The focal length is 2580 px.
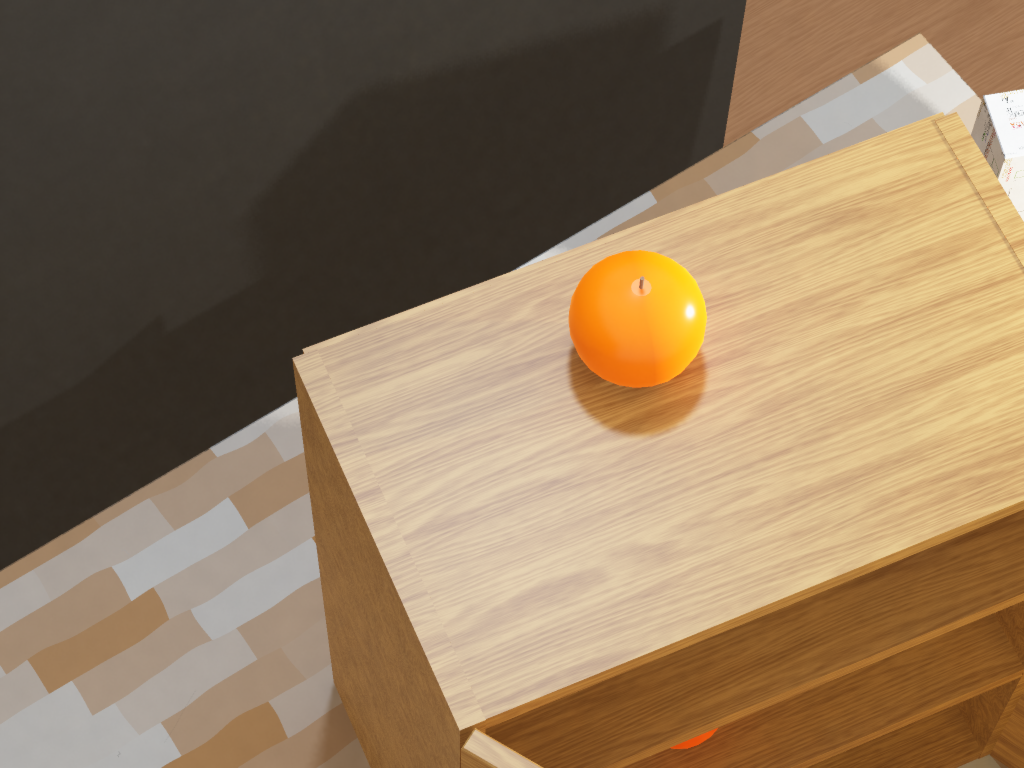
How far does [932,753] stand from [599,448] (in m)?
0.571

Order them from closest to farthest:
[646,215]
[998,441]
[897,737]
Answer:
[998,441] < [897,737] < [646,215]

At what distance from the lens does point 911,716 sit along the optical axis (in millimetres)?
1756

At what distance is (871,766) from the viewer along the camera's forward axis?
1.915 m

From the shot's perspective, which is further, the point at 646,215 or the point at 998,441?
the point at 646,215

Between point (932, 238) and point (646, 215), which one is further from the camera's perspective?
point (646, 215)

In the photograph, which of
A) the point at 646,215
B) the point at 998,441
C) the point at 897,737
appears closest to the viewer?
the point at 998,441

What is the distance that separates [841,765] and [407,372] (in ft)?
1.953

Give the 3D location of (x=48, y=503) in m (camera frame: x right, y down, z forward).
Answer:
(-0.444, 0.115, 2.477)

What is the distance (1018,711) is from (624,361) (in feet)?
1.837

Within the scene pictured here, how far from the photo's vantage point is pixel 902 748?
1922 millimetres

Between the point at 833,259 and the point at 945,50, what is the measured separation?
167.7 centimetres

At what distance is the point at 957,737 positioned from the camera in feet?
6.322

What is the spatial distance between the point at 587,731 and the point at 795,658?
13.8 centimetres

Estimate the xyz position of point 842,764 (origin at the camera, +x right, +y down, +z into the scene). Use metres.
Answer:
(0.245, 0.282, 1.916)

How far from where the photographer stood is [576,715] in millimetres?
1576

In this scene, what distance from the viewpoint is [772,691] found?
5.199 feet

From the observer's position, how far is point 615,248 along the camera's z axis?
5.035 ft

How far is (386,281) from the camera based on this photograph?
2.538 m

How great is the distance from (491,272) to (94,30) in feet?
2.628

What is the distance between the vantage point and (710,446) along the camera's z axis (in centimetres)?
147.5

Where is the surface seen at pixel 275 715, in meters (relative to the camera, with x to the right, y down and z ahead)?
(-0.178, 0.249, 1.943)
